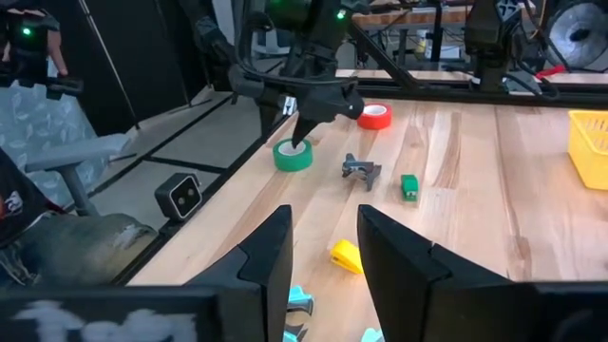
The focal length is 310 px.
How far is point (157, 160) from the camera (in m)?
2.309
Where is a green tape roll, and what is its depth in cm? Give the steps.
Location: (292, 158)
Endpoints: (274, 155), (312, 155)
Apparent size = 312 - 274 = 38 px
Real size ≈ 5.8 cm
Depth = focal length · real size / apparent size = 310 · 5.8 / 38 = 47.3 cm
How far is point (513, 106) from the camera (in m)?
0.562
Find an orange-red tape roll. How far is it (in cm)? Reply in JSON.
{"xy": [374, 119], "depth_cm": 54.4}
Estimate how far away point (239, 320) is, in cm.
4.5
